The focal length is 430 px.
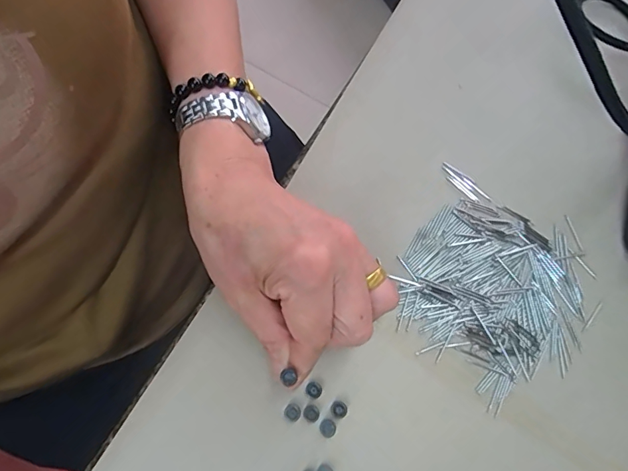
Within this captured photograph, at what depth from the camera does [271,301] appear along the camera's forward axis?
0.22m

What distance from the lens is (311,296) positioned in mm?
198

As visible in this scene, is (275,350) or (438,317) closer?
(275,350)

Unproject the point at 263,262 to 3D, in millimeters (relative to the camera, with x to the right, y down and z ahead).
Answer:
(-23, 12, 199)

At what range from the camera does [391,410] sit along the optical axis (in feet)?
0.80

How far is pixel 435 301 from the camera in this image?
0.26 m

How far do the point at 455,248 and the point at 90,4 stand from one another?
0.23 m

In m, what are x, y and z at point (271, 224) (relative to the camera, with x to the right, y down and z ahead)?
(-0.020, -0.005, 0.205)

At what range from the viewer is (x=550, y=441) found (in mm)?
246

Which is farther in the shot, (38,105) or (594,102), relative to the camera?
(594,102)

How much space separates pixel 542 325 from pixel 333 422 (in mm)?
137

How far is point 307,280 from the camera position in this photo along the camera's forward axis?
19.5 cm

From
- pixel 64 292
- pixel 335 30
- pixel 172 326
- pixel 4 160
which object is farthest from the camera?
pixel 335 30

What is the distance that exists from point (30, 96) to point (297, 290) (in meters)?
0.14

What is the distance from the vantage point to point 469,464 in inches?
9.45

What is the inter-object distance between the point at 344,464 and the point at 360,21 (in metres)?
1.63

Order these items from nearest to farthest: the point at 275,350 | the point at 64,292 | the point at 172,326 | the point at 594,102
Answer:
the point at 275,350, the point at 64,292, the point at 594,102, the point at 172,326

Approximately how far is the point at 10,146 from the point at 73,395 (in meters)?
0.24

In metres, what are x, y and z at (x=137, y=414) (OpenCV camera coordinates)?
(-0.100, 0.101, 0.244)

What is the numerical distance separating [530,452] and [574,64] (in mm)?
242

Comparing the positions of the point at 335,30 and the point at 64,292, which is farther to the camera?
the point at 335,30

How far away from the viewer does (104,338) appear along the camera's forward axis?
0.28m

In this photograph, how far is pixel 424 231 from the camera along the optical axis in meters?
0.27
